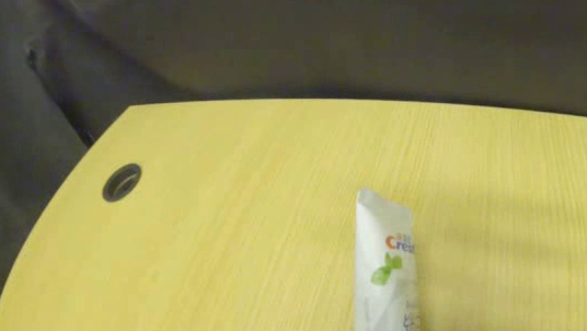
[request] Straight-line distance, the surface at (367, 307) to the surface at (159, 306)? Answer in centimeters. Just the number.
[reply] 17.2
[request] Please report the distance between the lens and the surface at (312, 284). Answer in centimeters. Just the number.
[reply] 20.9
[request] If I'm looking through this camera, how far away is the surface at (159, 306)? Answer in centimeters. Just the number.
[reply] 22.9
